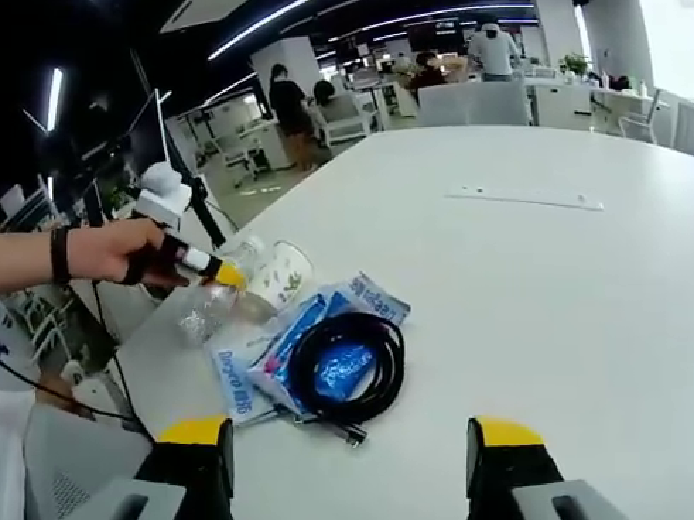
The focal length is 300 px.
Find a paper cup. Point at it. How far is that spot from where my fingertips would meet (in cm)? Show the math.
Where the fingertips would meet: at (366, 410), depth: about 12.8 cm
Paper cup: at (276, 283), depth: about 36.0 cm
Ahead = object depth - fingertip depth = 36.0 - 12.8 = 23.2 cm
Right of the fingertips: about -9.2 cm
Down from the fingertips: about -6.2 cm
Straight-line distance = sqrt(ahead^2 + right^2 + down^2) = sqrt(23.2^2 + (-9.2)^2 + (-6.2)^2) = 25.7 cm
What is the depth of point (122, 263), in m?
0.280
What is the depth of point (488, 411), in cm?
20.8
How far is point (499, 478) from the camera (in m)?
0.063
